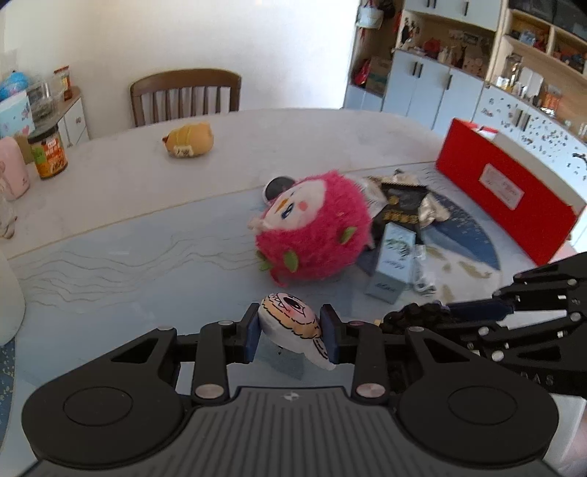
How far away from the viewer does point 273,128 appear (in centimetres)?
49.0

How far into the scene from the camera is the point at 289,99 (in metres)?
1.234

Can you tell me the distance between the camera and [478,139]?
0.352 metres

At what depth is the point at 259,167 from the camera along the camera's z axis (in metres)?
0.379

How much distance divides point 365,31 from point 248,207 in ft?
10.526

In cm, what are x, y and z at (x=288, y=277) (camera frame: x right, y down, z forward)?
(-0.2, 2.8, 23.7)

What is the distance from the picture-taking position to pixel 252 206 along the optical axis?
312mm

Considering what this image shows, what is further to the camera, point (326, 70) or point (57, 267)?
point (326, 70)

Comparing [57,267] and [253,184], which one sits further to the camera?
[253,184]

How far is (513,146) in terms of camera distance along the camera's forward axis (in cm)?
43.2

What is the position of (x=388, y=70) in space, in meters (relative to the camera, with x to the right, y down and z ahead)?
(0.981, -1.757, 2.234)

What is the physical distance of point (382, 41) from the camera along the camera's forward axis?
88.00 inches

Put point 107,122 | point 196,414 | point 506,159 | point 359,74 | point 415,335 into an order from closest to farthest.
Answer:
1. point 196,414
2. point 415,335
3. point 506,159
4. point 107,122
5. point 359,74

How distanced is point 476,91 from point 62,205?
246.5cm

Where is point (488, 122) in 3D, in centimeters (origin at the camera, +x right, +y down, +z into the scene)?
(152.7, -94.5, 154.9)

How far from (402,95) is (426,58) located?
0.474 m

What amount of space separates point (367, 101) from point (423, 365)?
3152mm

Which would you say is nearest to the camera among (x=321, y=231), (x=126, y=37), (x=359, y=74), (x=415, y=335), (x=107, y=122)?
(x=415, y=335)

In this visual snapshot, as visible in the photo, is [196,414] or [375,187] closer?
[196,414]

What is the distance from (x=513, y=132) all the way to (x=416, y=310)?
2.152m

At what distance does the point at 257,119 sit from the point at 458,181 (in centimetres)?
41.2

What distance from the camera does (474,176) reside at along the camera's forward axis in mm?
383

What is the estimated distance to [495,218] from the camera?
1.183 feet
